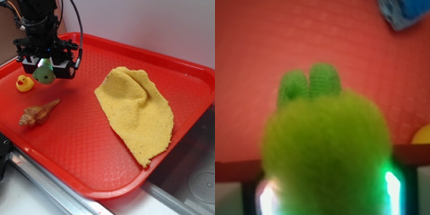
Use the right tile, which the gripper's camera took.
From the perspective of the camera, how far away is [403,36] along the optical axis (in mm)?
107

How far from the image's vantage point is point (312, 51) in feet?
0.33

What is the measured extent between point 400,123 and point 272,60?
8.3cm

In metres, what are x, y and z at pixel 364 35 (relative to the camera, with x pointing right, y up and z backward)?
(0.026, 0.045, -0.104)

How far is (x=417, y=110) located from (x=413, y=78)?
0.067 ft

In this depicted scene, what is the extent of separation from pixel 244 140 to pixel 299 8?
0.08 meters

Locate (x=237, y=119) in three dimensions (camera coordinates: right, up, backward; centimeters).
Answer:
(-4.6, -0.7, -9.3)

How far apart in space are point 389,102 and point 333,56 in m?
0.04

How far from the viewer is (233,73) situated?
0.10 metres

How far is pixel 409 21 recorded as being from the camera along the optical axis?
95mm

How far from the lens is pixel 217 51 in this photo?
0.10m

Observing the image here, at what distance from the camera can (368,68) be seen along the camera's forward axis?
0.10m

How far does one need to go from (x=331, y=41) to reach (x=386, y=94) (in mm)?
46

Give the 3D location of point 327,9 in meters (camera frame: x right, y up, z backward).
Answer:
(0.003, 0.060, -0.104)

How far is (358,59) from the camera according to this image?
10.2 centimetres

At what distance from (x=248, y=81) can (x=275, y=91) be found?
16 mm

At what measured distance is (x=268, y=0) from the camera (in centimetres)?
10.2

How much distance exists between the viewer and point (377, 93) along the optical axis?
101mm
